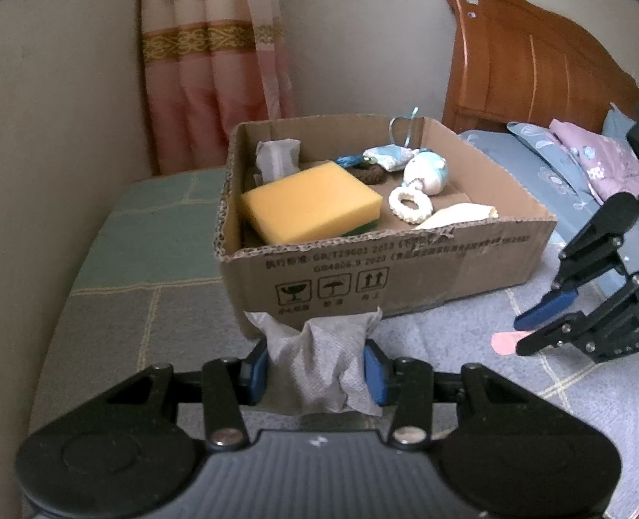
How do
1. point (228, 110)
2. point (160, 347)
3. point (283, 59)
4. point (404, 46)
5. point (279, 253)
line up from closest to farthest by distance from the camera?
point (279, 253), point (160, 347), point (228, 110), point (283, 59), point (404, 46)

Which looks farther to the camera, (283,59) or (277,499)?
(283,59)

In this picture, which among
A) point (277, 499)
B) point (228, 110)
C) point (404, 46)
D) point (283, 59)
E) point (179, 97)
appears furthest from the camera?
point (404, 46)

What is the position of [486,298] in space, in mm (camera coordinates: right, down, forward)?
(142, 32, 235)

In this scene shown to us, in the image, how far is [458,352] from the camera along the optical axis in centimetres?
20.1

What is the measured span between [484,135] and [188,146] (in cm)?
93.2

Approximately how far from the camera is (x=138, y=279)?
0.801 feet

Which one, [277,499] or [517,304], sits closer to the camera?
[277,499]

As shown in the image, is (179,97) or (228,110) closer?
(179,97)

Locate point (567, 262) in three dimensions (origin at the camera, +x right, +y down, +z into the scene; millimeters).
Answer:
(190, 0, 182)

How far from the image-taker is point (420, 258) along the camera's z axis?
0.186m

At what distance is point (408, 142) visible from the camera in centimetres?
39.6

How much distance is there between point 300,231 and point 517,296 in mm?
200

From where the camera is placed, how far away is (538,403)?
0.060 meters

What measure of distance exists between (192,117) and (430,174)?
0.499m

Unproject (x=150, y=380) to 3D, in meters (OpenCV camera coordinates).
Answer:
(-0.052, 0.037, 0.081)

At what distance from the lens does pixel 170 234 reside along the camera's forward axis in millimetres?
291

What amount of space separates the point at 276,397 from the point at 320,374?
2.3cm

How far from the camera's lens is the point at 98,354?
186 mm

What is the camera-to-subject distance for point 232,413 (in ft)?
0.221

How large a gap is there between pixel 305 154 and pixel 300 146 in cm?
1.2

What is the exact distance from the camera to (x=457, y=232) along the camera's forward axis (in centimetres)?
17.7

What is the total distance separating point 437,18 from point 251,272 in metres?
1.197
